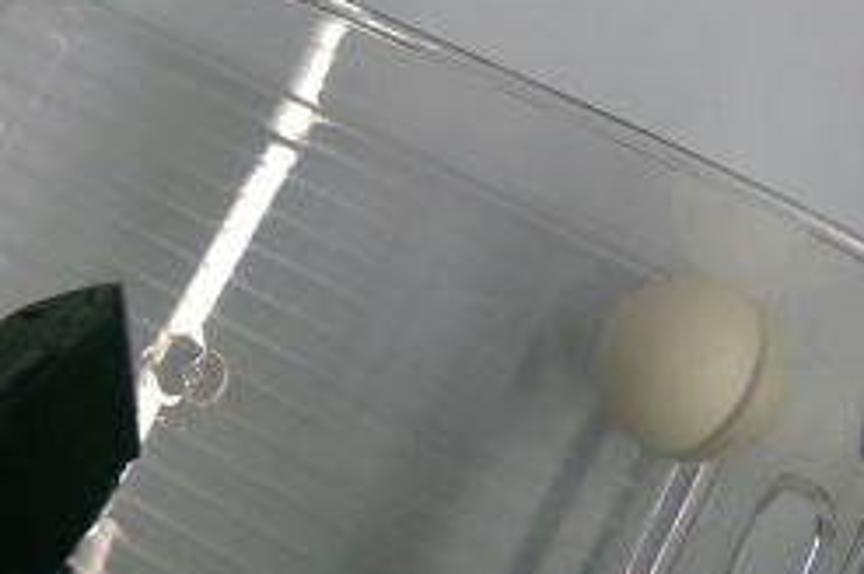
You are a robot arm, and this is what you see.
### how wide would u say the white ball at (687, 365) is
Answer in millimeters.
~37 mm

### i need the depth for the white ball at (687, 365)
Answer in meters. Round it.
~0.15 m

